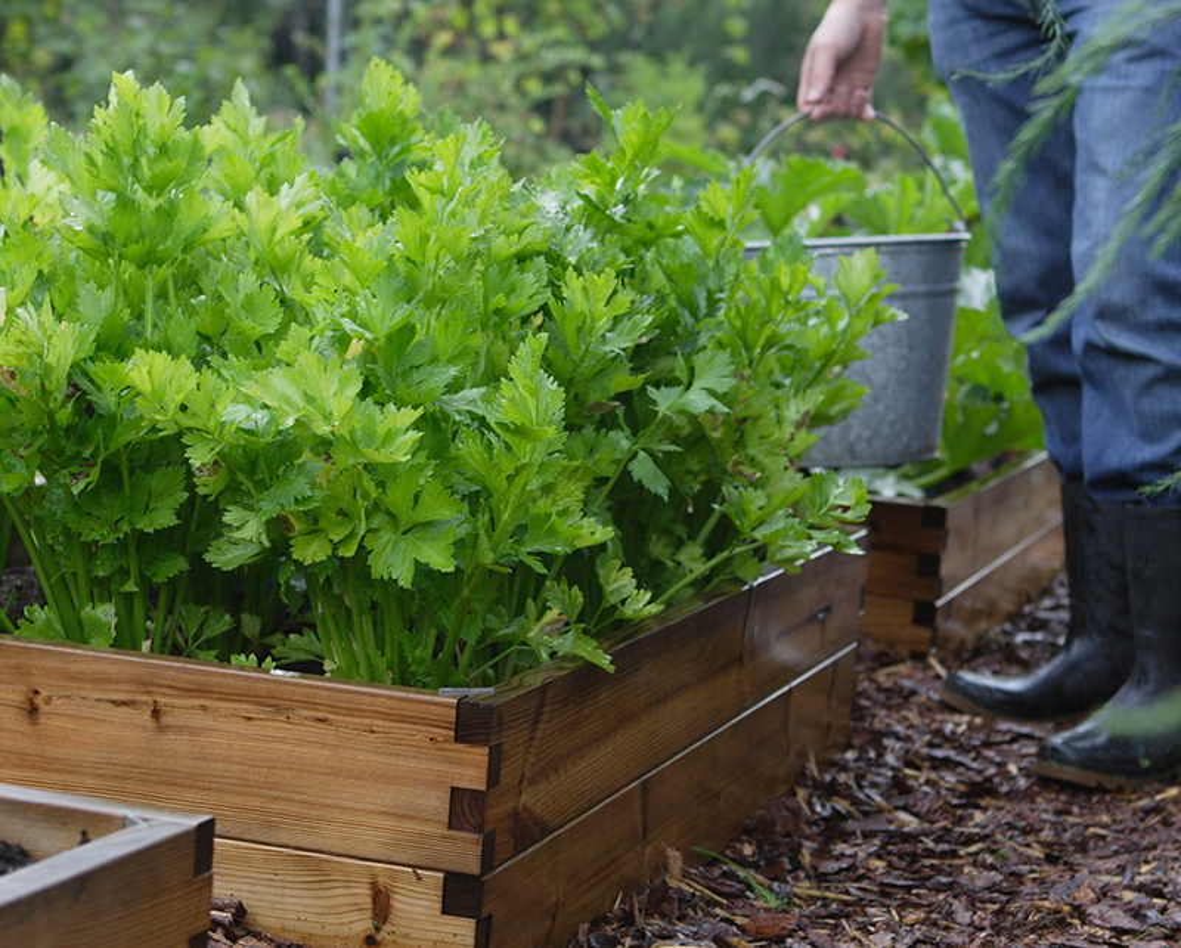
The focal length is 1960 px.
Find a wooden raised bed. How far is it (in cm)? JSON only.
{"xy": [963, 555], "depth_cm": 279.3}
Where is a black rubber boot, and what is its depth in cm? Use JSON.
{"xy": [1085, 629], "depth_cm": 243.2}
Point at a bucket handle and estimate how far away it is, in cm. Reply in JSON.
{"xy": [896, 129], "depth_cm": 263.4}
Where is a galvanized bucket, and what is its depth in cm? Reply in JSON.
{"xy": [895, 343], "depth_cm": 261.8}
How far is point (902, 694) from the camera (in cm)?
259.4
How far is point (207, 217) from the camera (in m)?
1.777
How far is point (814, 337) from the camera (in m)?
2.073
